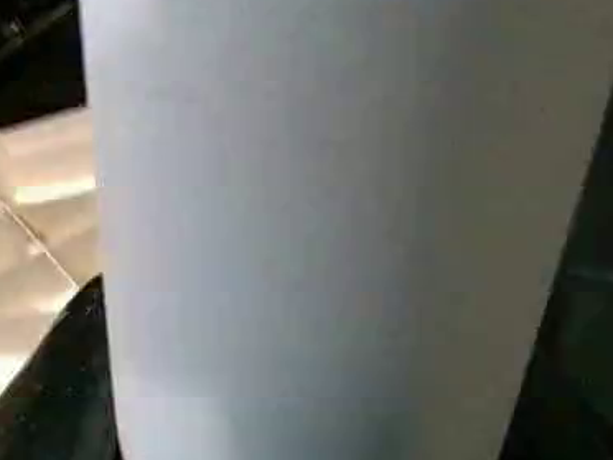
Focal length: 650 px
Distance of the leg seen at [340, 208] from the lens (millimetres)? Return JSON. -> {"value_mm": 47}
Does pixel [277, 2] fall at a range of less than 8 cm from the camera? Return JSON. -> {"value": true}
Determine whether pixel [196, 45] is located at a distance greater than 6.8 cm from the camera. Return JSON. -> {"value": false}
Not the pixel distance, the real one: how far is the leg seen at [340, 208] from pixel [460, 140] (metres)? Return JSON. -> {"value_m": 0.009}
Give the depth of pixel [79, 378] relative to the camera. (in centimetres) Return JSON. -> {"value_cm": 6.9}
